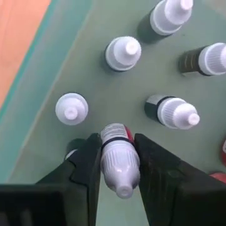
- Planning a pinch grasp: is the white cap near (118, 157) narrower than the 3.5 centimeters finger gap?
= Yes.
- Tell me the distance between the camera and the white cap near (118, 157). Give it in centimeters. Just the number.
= 8.4
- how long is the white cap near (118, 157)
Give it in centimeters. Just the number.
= 2.4
